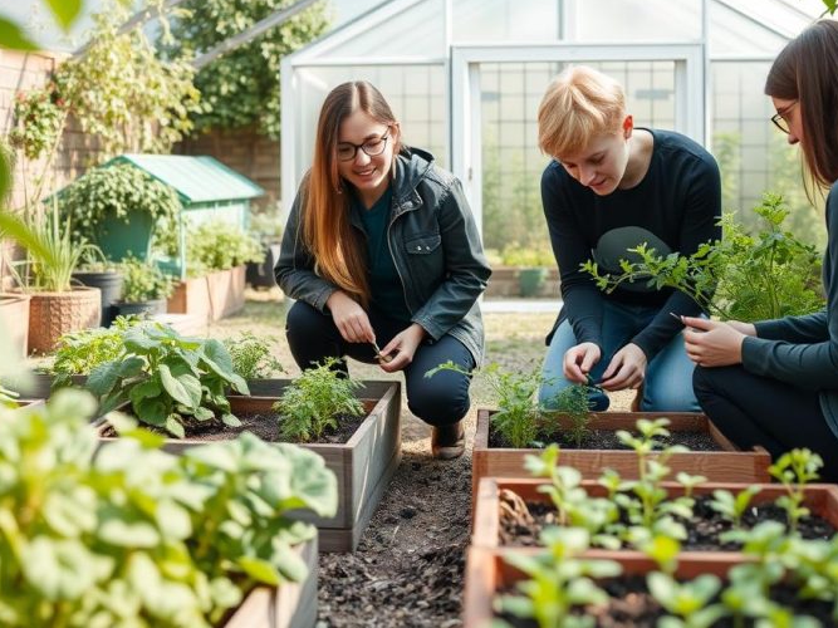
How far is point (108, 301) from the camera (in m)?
5.582
